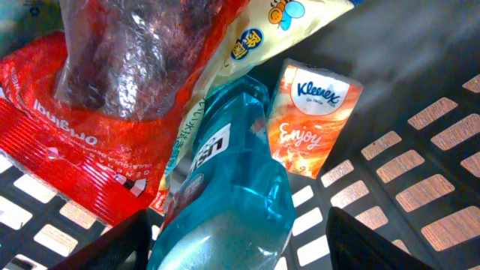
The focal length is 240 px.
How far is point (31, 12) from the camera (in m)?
0.120
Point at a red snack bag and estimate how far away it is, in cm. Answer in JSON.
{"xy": [102, 97], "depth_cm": 9.9}
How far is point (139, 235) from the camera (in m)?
0.085
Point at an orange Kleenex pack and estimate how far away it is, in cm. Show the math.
Pixel: (317, 94)
Edge pixels: (292, 172), (325, 70)
Size in the image = sqrt((325 - 292)^2 + (172 - 70)^2) = 107 px
True size: about 7.4 cm
Distance = focal length * true size / size in the image = 240 * 7.4 / 107 = 16.6 cm
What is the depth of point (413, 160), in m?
0.146
